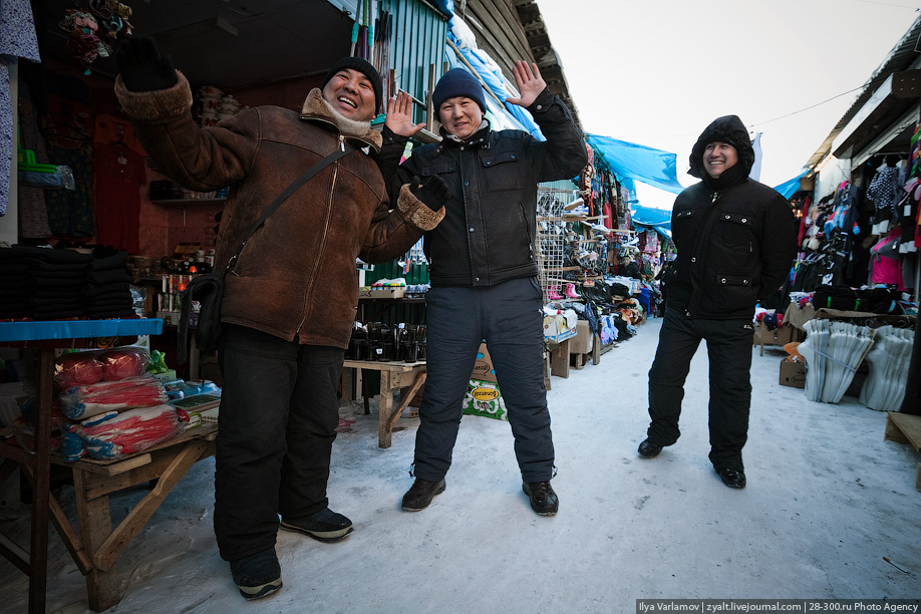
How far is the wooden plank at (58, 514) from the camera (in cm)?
172.0
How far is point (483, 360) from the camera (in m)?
4.234
